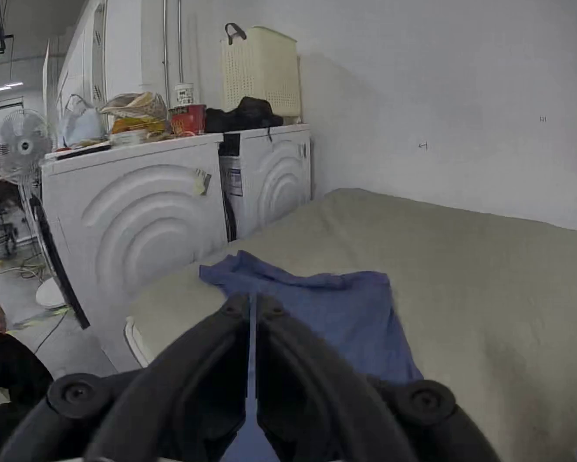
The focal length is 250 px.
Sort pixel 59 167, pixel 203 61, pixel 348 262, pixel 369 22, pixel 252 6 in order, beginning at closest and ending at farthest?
pixel 59 167 → pixel 348 262 → pixel 369 22 → pixel 252 6 → pixel 203 61

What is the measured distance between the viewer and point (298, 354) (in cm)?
7.4

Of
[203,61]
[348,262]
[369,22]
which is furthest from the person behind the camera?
[203,61]

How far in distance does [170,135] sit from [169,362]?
78.0 centimetres

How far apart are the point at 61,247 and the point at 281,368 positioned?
2.055 feet

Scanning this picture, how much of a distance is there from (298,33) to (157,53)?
0.925 metres

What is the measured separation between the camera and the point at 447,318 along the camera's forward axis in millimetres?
435

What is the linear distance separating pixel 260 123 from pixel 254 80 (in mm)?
262

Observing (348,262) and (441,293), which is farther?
(348,262)

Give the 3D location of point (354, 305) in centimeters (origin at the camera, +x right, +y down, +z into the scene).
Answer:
(13.4, 15.2, 48.1)

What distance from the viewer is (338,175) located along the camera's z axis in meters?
1.393

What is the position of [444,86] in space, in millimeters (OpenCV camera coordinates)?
(768, -632, 891)

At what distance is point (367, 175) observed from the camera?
1.297 meters

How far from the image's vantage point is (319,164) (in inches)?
56.65

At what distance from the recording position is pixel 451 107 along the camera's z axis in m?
0.916

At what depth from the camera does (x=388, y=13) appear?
853 mm

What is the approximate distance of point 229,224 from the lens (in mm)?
959

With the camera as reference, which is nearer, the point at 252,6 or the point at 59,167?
the point at 59,167

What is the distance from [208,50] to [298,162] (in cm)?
118.4

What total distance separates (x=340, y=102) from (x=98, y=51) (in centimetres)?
227.4

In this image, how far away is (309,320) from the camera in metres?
0.456

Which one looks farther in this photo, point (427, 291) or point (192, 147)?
point (192, 147)

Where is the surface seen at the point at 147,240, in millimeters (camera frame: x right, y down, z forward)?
(-391, 37, 616)
